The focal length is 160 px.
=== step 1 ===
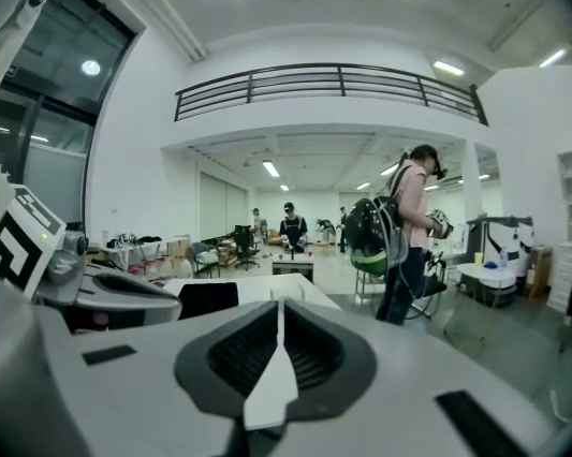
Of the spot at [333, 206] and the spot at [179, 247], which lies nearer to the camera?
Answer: spot at [179, 247]
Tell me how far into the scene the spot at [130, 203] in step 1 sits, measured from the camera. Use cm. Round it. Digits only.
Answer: 183
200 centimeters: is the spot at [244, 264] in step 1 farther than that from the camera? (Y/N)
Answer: Y
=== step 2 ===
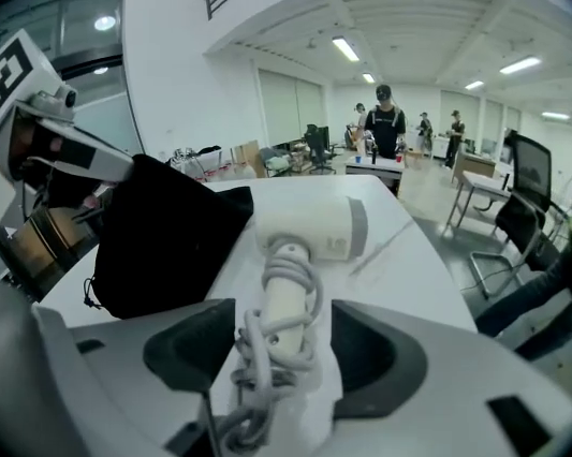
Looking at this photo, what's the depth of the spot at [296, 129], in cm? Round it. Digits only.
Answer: 410
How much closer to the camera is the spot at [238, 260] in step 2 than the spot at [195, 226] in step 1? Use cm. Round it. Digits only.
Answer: 321
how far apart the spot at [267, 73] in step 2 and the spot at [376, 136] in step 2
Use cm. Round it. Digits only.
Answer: 300
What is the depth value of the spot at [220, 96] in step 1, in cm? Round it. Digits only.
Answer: 222
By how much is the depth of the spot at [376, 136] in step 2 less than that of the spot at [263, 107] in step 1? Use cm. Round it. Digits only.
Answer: 44
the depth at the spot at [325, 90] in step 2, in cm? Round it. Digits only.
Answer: 429
